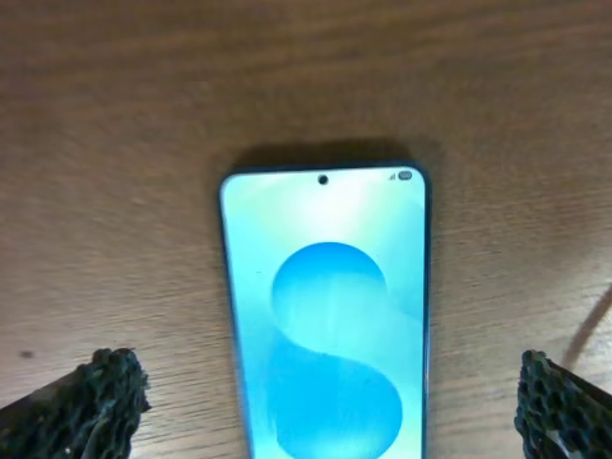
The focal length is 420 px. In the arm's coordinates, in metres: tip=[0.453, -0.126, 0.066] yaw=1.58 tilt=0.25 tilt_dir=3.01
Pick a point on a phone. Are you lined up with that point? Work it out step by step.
Phone: at (325, 227)
Where the gripper would land: (330, 283)
Error right in the picture ≈ -0.002 m
Error up in the picture ≈ 0.022 m
Picture right, in the arm's axes = (cos(yaw), sin(yaw)) = (cos(1.58), sin(1.58)) = (-0.009, 1.000)
Picture up, in the arm's axes = (-sin(yaw), cos(yaw)) = (-1.000, -0.009)
Move = error right · picture right + error up · picture up = -0.002 · (-0.009, 1.000) + 0.022 · (-1.000, -0.009) = (-0.022, -0.002) m
New position = tip + move = (0.453, -0.126) + (-0.022, -0.002) = (0.431, -0.128) m
Length of the move = √((-0.022)² + (-0.002)²) = 0.022 m
Lined up (within 0.02 m)? 0.022 ≥ 0.02, so no
